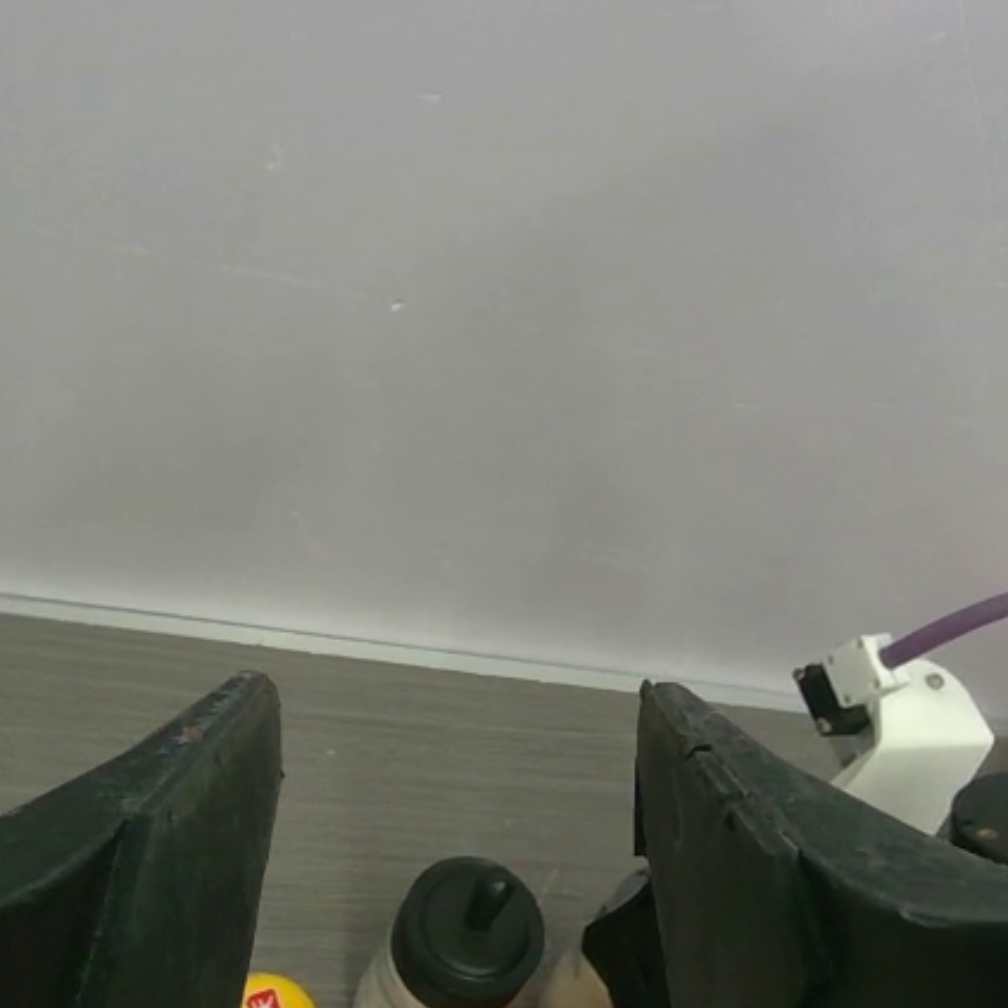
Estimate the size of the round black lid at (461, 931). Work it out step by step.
Physical span ≈ 6.0 cm
Endpoints: (414, 884), (520, 990)
Apparent span = sqrt((520 - 414)^2 + (990 - 884)^2) = 150 px
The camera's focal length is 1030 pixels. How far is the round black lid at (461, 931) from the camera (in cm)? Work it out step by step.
Depth = focal length * physical span / apparent span = 1030 * 6.0 / 150 = 41.2 cm
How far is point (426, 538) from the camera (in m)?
0.609
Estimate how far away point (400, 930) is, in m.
0.425
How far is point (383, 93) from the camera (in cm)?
42.6
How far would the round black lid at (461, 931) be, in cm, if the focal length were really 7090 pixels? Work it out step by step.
Depth = focal length * physical span / apparent span = 7090 * 6.0 / 150 = 283.6 cm
